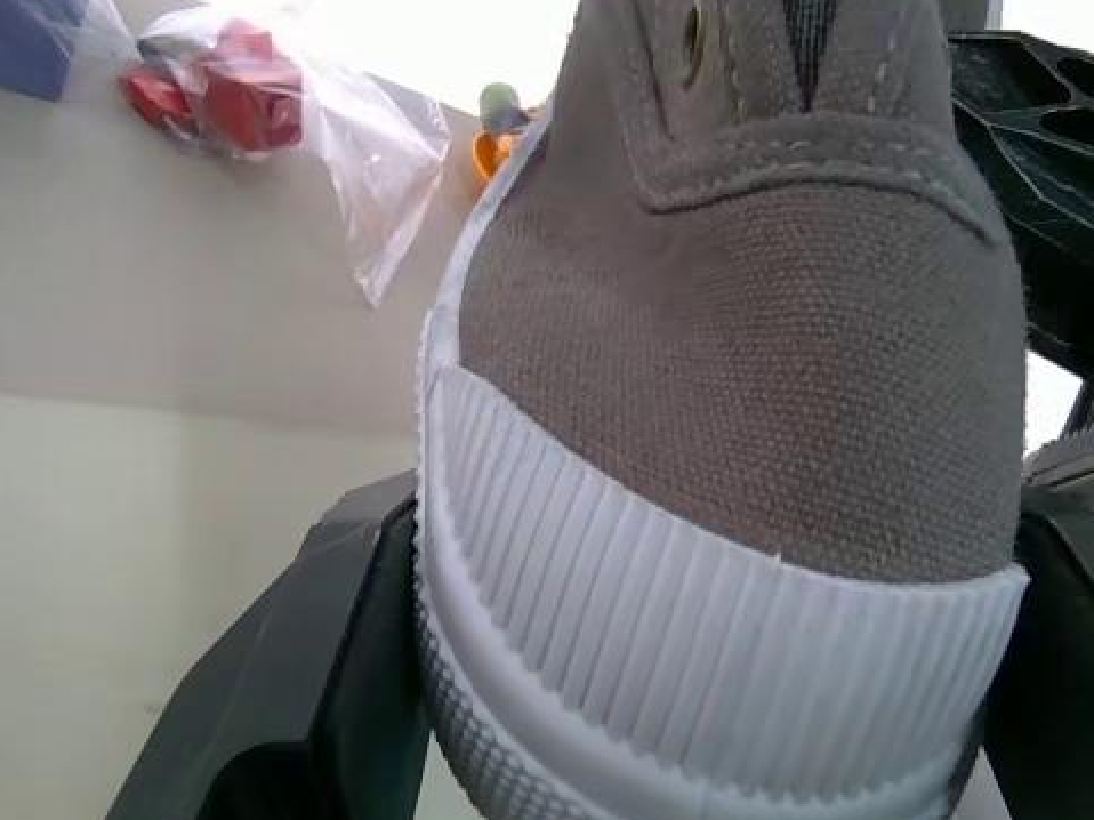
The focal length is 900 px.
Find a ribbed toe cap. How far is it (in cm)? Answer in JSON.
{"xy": [722, 656], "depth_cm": 6.1}
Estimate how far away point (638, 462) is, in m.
0.065
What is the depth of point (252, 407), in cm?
30.7
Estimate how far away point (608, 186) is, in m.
0.080
